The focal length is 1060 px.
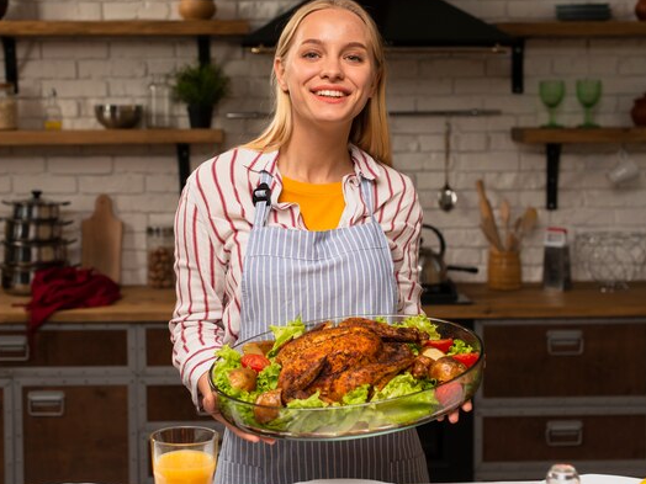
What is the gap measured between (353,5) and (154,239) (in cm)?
236

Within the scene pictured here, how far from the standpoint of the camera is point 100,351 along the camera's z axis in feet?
12.9

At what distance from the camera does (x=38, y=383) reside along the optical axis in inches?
154

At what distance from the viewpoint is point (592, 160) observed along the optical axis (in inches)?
182

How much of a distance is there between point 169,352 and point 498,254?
1.43 meters

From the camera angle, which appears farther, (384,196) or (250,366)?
(384,196)

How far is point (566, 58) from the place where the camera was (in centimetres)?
456

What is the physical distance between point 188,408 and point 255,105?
1.34 m

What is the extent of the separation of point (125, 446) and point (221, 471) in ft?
5.75

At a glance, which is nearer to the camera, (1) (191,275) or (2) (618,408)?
(1) (191,275)

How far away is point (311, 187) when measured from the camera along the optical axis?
2328mm

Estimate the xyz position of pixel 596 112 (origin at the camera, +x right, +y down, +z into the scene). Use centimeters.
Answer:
(118, -56, 459)

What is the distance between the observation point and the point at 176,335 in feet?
7.37

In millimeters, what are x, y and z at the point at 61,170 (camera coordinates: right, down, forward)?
(-1122, -306, 4542)

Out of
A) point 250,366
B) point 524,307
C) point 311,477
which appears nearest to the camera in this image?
point 250,366

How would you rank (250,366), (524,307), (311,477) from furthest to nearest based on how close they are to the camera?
(524,307) → (311,477) → (250,366)

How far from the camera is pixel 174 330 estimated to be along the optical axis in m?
2.28

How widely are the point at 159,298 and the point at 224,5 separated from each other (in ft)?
4.19

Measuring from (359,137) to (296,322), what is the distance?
583 mm

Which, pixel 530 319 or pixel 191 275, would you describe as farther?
pixel 530 319

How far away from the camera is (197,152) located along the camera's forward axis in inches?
179

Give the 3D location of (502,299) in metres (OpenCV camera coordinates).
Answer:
(0.70, 0.22, 4.13)

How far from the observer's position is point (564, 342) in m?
3.98
